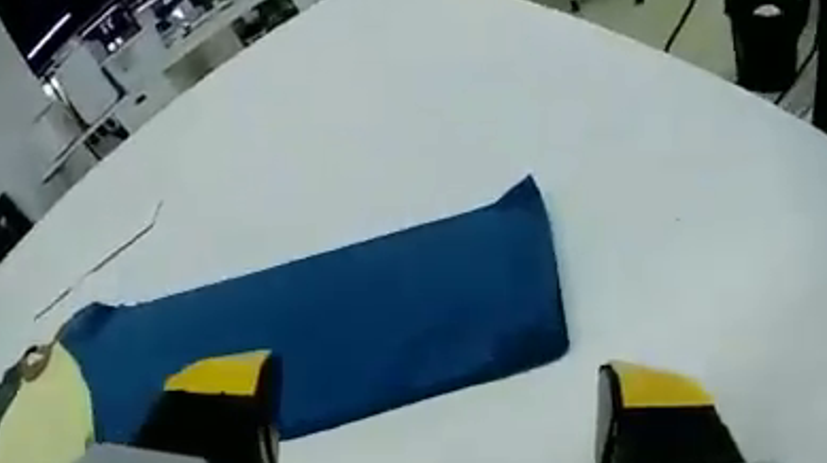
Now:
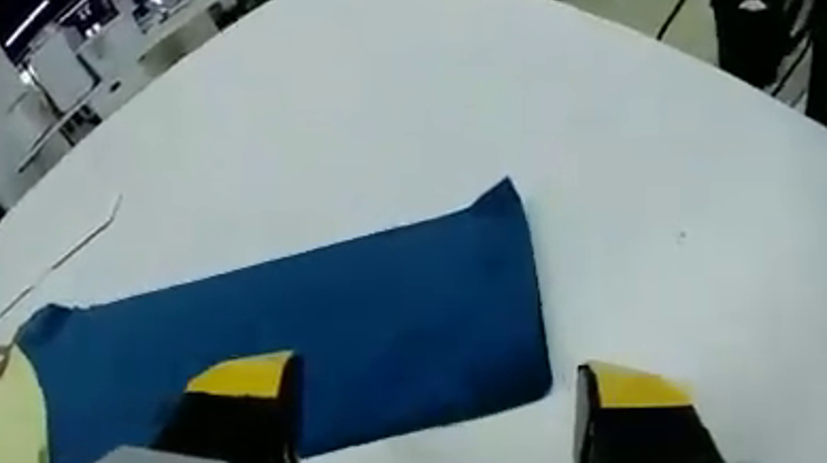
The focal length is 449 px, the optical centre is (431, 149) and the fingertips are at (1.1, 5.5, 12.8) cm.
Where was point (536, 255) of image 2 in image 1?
[556, 243]
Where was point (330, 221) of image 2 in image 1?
[360, 221]
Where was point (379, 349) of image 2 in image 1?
[406, 331]
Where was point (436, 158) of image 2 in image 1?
[460, 162]
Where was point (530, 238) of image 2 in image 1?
[550, 229]
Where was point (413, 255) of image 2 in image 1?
[438, 249]
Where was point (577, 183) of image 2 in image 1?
[590, 181]
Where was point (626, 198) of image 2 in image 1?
[634, 193]
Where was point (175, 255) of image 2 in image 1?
[216, 255]
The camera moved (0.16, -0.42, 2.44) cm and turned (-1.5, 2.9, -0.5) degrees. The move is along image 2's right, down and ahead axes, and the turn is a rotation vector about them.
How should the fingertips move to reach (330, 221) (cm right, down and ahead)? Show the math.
In image 1: (360, 221)
Lens distortion: too large to triangulate
Estimated depth ≈ 24.7 cm
Right of the camera ≈ -5.7 cm
Down from the camera ≈ 4.1 cm
From the fingertips = (right, down, depth) - fingertips = (-5.7, 4.1, 24.7) - (1.1, 5.5, 12.8) = (-6.8, -1.4, 11.9) cm
Between the fingers? no
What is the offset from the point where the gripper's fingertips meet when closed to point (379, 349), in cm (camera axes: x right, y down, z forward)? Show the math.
In image 1: (406, 331)
Lens distortion: too large to triangulate
Estimated depth ≈ 17.0 cm
Right of the camera ≈ -2.1 cm
Down from the camera ≈ 8.2 cm
From the fingertips = (right, down, depth) - fingertips = (-2.1, 8.2, 17.0) - (1.1, 5.5, 12.8) = (-3.2, 2.7, 4.2) cm
Between the fingers? no
